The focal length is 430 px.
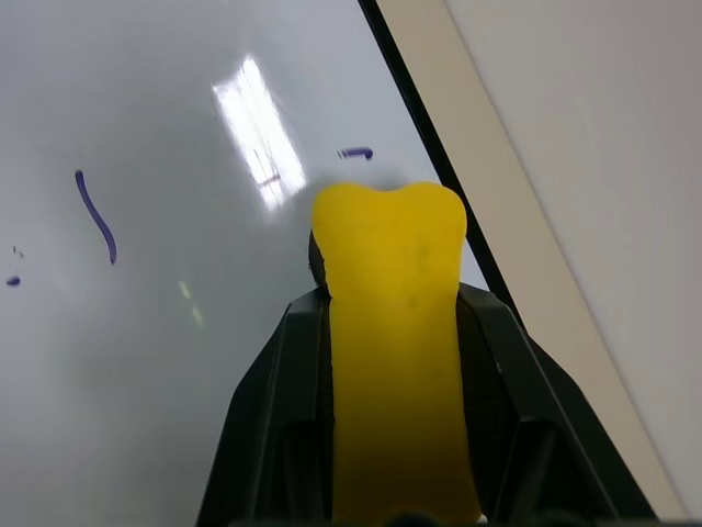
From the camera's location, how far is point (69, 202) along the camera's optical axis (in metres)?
0.12

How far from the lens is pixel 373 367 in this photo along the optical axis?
7.8 cm

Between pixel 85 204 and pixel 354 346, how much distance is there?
92 millimetres

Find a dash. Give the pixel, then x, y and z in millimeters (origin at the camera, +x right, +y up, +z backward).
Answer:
(357, 154), at (3, 32, -126)

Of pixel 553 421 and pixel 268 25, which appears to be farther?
pixel 268 25

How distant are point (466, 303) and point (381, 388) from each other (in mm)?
22

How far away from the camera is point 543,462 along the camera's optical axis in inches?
2.44

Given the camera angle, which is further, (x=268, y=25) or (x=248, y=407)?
(x=268, y=25)

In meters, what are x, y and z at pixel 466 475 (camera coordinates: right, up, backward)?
(0.021, -0.037, -0.074)

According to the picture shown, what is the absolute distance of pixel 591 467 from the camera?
0.189 ft

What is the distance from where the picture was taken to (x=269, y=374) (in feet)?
0.22

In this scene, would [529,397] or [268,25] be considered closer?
[529,397]

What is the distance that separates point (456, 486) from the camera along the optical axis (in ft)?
0.24

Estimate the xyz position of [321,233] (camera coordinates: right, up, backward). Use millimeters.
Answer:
(-5, 6, -87)

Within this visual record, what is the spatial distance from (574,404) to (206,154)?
0.11 meters

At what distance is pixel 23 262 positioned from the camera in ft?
0.39

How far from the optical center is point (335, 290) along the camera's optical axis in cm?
8.3

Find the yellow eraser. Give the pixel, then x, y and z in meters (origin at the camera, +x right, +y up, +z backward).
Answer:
(389, 329), at (0.008, -0.012, -0.081)
